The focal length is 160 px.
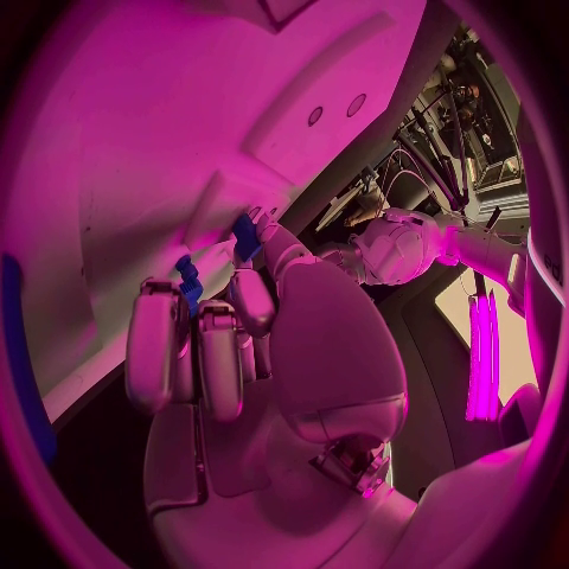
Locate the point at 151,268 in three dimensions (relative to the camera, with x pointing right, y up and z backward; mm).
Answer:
(-86, 8, -86)

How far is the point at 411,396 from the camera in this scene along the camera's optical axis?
1.151 metres

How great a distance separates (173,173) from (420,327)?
2496mm

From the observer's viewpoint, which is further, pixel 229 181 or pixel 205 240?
pixel 205 240

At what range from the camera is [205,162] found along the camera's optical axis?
6.6 centimetres

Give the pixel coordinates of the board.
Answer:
[154, 132]

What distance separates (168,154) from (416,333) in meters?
2.452

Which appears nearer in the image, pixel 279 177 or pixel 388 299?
pixel 279 177

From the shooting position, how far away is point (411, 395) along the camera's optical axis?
116.1 centimetres

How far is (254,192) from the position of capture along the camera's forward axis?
0.112 meters

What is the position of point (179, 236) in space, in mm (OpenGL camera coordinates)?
(-66, 25, -91)

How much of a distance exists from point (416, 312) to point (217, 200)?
2.672 metres

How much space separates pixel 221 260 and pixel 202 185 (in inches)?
4.71

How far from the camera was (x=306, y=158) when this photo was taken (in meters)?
0.123

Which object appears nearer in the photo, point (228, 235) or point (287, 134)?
point (287, 134)

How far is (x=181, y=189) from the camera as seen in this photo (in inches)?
2.60

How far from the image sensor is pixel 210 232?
0.351ft

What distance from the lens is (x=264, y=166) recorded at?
104mm
